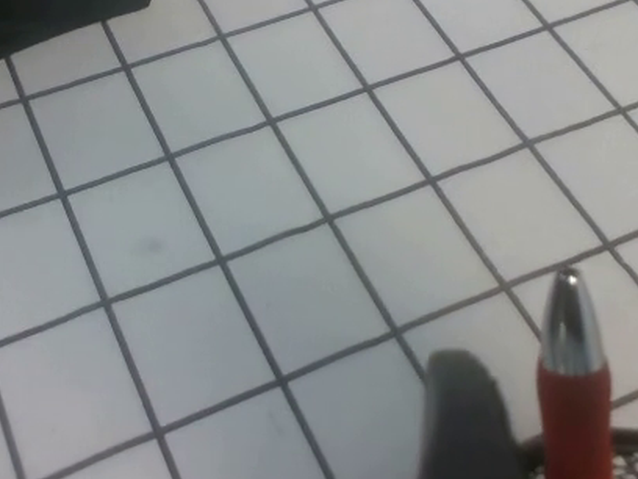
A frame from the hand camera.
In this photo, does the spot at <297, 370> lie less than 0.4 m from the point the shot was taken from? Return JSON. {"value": true}
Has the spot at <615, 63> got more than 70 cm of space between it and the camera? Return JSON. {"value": false}
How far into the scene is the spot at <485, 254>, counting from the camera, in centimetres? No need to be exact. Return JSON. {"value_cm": 32}
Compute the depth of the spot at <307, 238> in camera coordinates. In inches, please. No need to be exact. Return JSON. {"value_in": 13}
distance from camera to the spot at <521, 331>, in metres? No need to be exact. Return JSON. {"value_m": 0.30}
